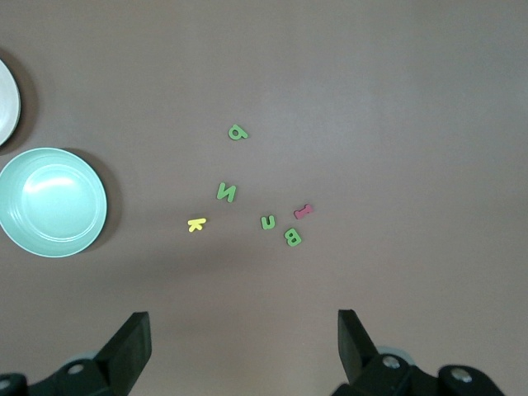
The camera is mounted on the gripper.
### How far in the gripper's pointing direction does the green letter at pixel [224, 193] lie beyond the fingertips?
43.1cm in the pointing direction.

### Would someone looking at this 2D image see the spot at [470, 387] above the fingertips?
No.

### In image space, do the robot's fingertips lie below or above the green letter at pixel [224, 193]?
The robot's fingertips appear below the green letter at pixel [224, 193] in the camera image.

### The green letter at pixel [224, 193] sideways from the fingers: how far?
Estimate: 6.0cm to the left.

